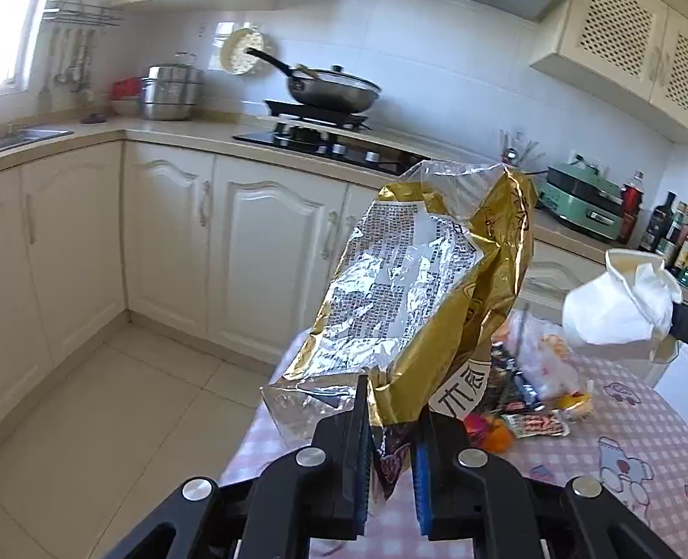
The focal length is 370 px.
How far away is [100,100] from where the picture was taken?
4.364 ft

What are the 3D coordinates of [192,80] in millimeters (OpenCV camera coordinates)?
(-663, -835, 1310)

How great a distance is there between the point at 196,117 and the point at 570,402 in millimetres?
1716

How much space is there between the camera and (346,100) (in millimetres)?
1107

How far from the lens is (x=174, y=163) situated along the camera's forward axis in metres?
1.046

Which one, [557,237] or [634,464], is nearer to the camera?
[634,464]

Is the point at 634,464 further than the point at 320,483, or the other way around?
the point at 634,464

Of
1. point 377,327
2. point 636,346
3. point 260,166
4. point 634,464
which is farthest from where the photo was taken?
point 260,166

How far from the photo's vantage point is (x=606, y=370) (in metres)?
0.451

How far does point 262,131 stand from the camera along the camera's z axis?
1.278 metres

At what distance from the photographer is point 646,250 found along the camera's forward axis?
1008mm

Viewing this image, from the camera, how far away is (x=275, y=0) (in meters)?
1.251

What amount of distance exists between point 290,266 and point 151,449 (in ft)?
2.325

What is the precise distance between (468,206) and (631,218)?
1.423m

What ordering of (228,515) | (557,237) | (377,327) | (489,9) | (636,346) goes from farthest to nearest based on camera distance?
(489,9)
(557,237)
(636,346)
(377,327)
(228,515)

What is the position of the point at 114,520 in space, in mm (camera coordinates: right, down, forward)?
(-627, 608, 672)

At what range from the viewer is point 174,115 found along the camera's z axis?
133.1 centimetres

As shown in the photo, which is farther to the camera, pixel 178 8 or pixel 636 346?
pixel 178 8

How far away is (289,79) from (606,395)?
1.174 m

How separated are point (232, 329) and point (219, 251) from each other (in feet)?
0.937

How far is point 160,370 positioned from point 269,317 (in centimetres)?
48.0

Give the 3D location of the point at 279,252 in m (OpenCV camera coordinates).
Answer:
(-0.191, -0.080, 1.087)

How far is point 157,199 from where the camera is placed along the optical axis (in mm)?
1112
